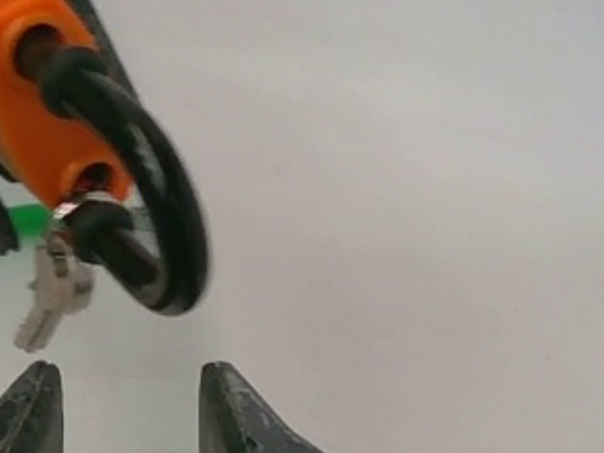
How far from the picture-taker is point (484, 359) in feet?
1.357

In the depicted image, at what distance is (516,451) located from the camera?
387 millimetres

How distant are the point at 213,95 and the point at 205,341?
0.149 metres

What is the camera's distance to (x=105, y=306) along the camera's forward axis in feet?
1.092

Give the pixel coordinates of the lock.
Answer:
(1, 52)

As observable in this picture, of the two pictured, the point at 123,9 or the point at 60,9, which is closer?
the point at 60,9

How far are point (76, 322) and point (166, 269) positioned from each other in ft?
0.717

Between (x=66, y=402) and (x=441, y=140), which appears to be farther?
(x=441, y=140)

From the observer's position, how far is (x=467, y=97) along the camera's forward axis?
0.550 meters

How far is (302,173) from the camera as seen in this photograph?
438 mm

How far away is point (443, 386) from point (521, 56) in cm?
29.3

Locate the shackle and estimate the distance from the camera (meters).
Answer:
(152,203), 0.110 meters

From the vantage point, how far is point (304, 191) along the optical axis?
43.0cm

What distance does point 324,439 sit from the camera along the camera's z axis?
34.3 centimetres

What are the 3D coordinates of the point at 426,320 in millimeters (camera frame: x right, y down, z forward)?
(54, 43, 412)

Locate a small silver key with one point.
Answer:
(52, 290)

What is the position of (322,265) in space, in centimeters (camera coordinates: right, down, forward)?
(0.7, 1.8, 40.3)

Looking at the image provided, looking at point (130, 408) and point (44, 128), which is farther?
point (130, 408)

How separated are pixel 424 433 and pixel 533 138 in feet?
0.796

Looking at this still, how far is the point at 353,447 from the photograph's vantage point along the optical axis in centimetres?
34.7
